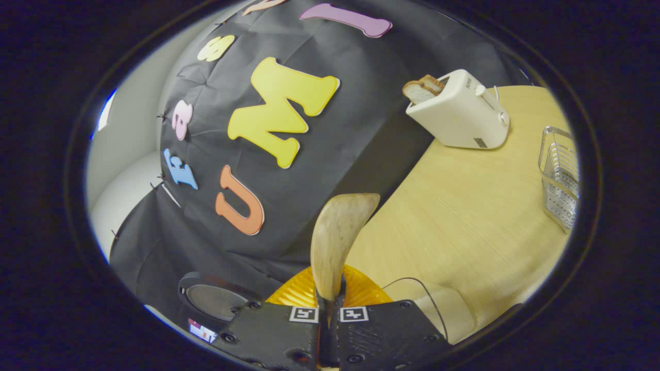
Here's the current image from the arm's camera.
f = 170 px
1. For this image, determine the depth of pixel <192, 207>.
Roughly 0.839 m
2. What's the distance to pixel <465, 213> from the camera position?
Roughly 0.253 m
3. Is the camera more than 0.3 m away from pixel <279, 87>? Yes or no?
Yes
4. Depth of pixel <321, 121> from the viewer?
Roughly 0.456 m
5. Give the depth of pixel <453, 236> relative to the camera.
Roughly 0.255 m
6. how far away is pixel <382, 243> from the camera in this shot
Roughly 0.461 m
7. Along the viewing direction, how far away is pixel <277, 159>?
Roughly 0.558 m
